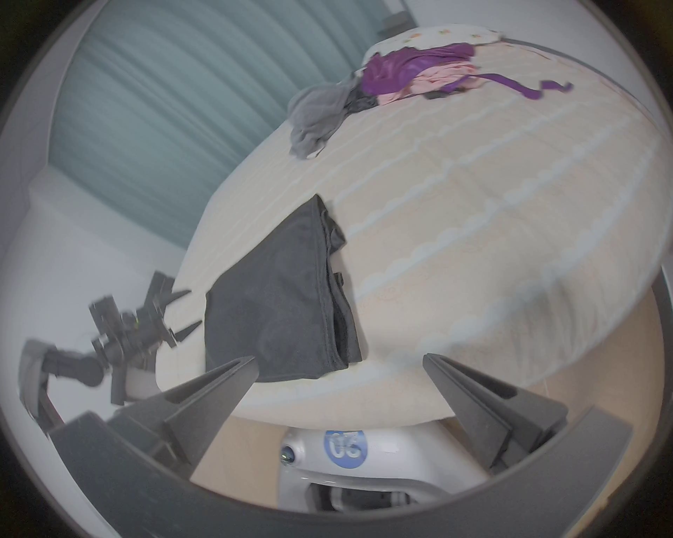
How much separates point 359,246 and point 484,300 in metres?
0.136

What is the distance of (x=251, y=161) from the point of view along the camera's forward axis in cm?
89.9

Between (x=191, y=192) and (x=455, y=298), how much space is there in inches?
90.21

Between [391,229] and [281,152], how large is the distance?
0.600 meters

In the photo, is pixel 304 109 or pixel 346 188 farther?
pixel 304 109

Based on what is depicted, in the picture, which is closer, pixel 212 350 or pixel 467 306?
pixel 467 306

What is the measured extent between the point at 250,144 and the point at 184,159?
2.212ft

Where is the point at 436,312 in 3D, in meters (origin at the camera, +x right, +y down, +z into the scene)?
(0.081, 0.035, 0.133)

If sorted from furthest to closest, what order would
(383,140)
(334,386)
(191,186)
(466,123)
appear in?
(191,186) > (383,140) > (466,123) > (334,386)

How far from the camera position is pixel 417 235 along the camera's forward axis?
6.67 inches

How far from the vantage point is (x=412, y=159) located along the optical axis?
21.3cm

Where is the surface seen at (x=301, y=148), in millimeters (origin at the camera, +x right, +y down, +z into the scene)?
(-80, -280, 371)

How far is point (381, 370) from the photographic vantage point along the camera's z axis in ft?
0.463

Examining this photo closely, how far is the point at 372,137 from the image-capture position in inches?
11.46

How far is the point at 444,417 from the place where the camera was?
0.105 meters

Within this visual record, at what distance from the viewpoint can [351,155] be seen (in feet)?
0.976

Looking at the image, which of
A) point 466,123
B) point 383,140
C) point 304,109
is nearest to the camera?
point 466,123

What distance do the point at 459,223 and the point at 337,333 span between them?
157mm

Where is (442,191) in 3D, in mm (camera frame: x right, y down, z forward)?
(115, -84, 171)

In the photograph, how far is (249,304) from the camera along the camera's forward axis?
249 mm

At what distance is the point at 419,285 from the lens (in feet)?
0.493

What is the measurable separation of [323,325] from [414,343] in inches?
3.50

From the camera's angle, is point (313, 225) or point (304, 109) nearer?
point (313, 225)
